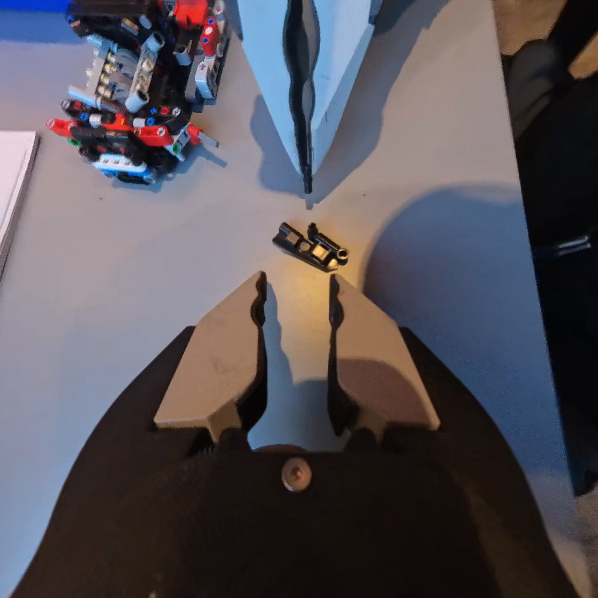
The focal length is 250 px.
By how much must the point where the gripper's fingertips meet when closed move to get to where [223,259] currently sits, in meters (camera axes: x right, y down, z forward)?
(-0.051, -0.012, 0.020)

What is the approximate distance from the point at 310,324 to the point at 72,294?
170 mm

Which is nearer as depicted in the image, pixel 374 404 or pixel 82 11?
pixel 374 404

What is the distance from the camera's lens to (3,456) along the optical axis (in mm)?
164

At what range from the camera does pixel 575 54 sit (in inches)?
12.17

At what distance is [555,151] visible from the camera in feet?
0.633

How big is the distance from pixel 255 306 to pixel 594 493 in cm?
109.1

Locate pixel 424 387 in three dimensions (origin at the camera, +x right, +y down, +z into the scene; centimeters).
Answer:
(3.6, 2.5, 7.1)

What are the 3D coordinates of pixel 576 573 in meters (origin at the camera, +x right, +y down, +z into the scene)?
(0.142, 0.140, 0.128)

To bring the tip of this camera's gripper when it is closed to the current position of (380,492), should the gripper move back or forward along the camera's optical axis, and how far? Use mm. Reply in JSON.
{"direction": "back", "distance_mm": 105}

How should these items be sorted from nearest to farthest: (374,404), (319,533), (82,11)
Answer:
(319,533), (374,404), (82,11)

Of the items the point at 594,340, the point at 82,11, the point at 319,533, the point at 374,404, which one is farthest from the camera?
the point at 594,340

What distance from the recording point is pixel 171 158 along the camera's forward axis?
180 mm

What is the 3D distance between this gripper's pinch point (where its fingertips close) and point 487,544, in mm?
128

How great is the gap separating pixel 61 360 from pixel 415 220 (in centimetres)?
25.6

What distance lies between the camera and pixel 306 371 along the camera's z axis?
156mm

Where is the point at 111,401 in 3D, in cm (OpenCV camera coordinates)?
(-12.3, 6.7, 16.4)

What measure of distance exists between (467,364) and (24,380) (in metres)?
0.288

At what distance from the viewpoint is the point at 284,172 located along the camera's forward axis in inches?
7.02

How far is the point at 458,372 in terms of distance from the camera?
0.148m

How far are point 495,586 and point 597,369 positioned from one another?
0.757 feet

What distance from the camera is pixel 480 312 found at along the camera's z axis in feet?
0.500

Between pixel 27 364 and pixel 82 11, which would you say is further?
pixel 27 364

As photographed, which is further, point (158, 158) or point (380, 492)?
point (158, 158)

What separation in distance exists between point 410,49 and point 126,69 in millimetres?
196

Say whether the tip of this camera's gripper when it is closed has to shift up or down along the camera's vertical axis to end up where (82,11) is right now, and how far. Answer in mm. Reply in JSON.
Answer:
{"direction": "up", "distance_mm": 153}

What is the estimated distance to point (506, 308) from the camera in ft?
0.497
